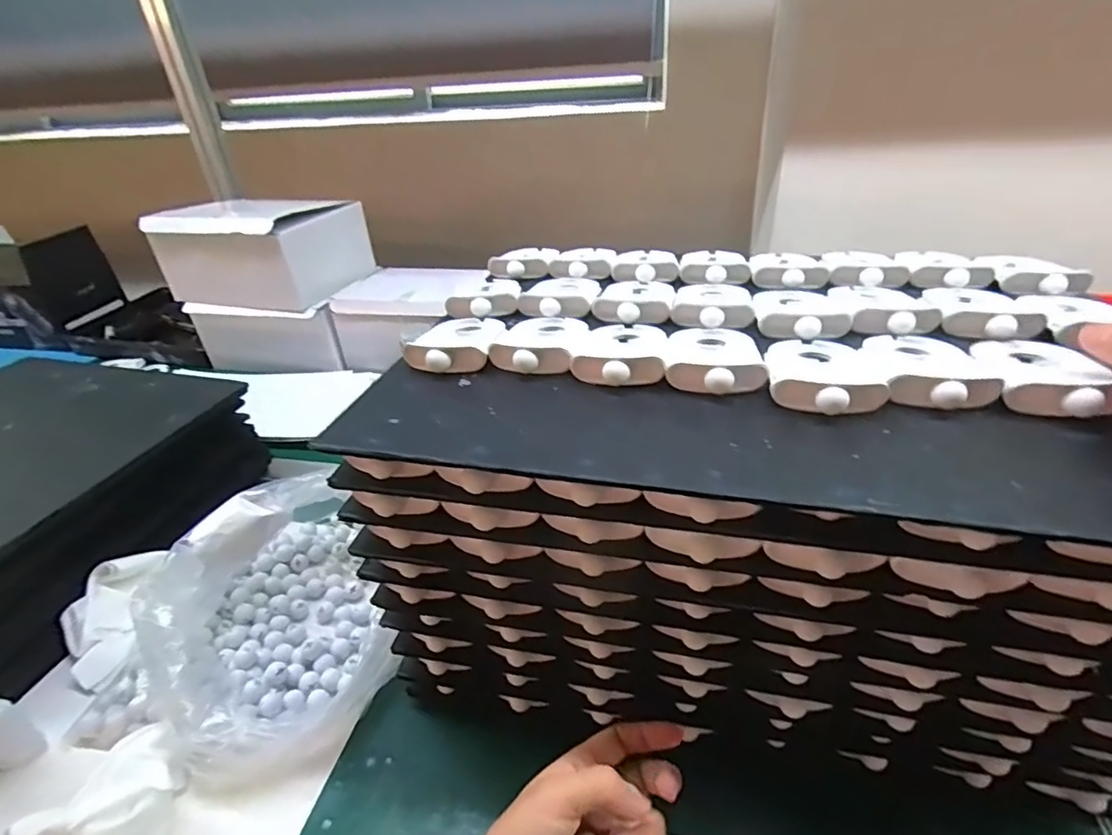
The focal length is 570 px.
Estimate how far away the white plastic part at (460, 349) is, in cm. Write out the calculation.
Opposite edges: (402, 356), (505, 324)
Real size ≈ 7.6 cm
Apparent size = √((505 - 402)² + (356 - 324)²) = 108 px
Distance = focal length × real size / apparent size = 570 × 7.6 / 108 = 40.1 cm
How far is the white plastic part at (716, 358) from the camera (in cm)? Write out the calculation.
Opposite edges: (663, 362), (764, 362)
Real size ≈ 6.4 cm
Apparent size = 764 - 663 = 101 px
Distance = focal length × real size / apparent size = 570 × 6.4 / 101 = 36.1 cm
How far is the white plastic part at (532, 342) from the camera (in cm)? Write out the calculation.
Opposite edges: (490, 344), (576, 344)
Real size ≈ 5.9 cm
Apparent size = 576 - 490 = 86 px
Distance = focal length × real size / apparent size = 570 × 5.9 / 86 = 39.1 cm
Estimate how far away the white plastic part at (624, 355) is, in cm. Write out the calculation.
Opposite edges: (571, 353), (663, 356)
Real size ≈ 6.1 cm
Apparent size = √((663 - 571)² + (356 - 353)²) = 92 px
Distance = focal length × real size / apparent size = 570 × 6.1 / 92 = 37.8 cm
